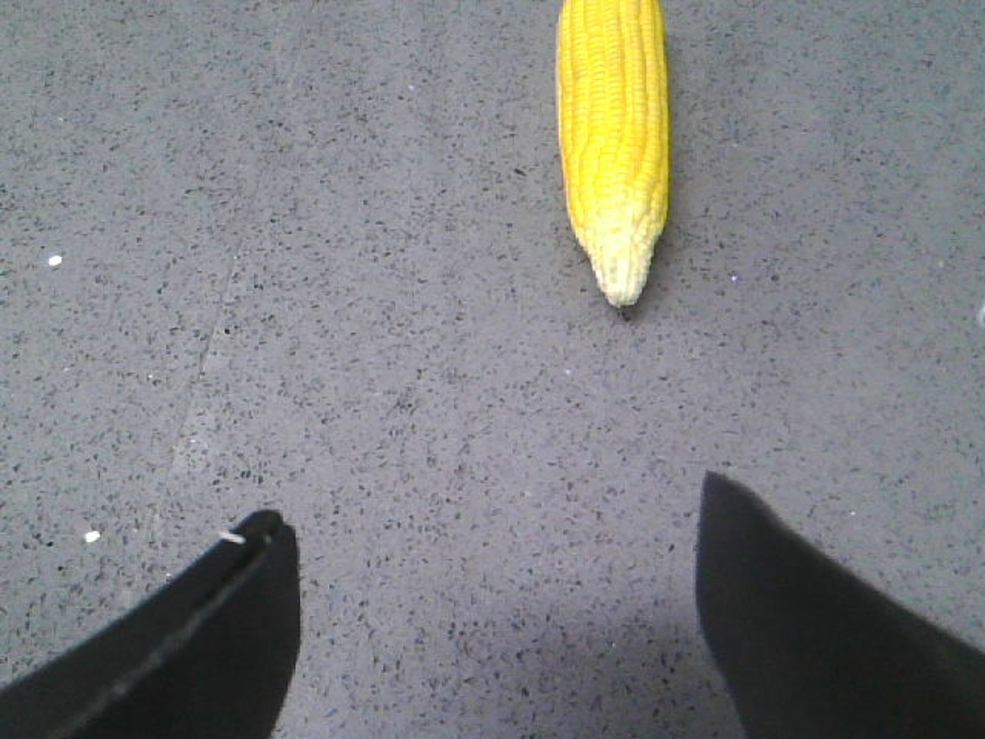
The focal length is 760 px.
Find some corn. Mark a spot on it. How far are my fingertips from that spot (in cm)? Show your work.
Where the fingertips would meet: pixel (507, 559), depth ≈ 11.7 cm
Corn: pixel (614, 130), depth ≈ 31.6 cm
Ahead = object depth − fingertip depth = 31.6 − 11.7 = 19.9 cm
Right of the fingertips ≈ 5.0 cm
Down from the fingertips ≈ -12.4 cm
Straight-line distance = √(ahead² + right² + down²) = √(19.9² + 5.0² + (-12.4)²) = 24.0 cm
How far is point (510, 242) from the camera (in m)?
0.342
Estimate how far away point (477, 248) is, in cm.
34.0
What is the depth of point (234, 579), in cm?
9.2
